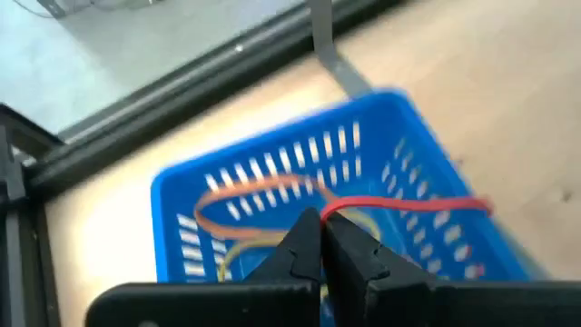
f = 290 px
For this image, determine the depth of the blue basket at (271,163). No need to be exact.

14 cm

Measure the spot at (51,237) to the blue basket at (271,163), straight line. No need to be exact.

16 cm

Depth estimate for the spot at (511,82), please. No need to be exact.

18 cm

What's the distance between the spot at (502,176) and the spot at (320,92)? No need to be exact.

12 cm

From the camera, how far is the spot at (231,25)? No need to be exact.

155 cm

